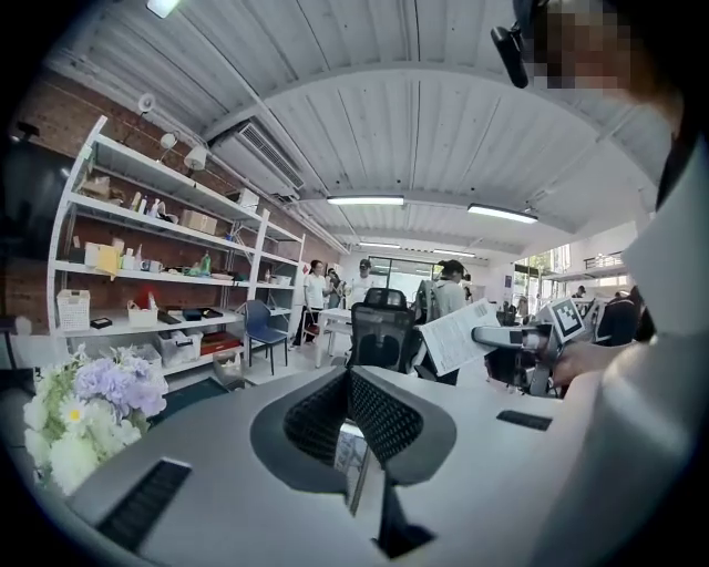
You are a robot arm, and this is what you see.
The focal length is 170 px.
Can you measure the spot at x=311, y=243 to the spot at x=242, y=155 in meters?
2.90
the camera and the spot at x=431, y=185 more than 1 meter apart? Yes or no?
yes
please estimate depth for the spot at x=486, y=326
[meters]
0.21
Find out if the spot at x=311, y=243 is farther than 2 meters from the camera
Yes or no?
yes
